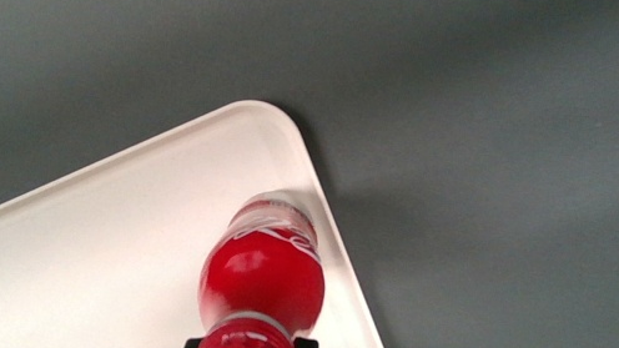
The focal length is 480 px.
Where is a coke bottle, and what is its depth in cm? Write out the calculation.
Location: (262, 282)
Edges: (199, 298), (308, 332)
Apparent size = sqrt((308 - 199)^2 + (332 - 298)^2) = 114 px
Actual size ≈ 4.1 cm
Depth = focal length * actual size / apparent size = 480 * 4.1 / 114 = 17.3 cm
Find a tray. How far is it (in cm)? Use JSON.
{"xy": [51, 299], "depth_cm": 32.4}
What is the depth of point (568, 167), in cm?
27.8
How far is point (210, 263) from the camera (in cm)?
18.0
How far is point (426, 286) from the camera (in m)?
0.292
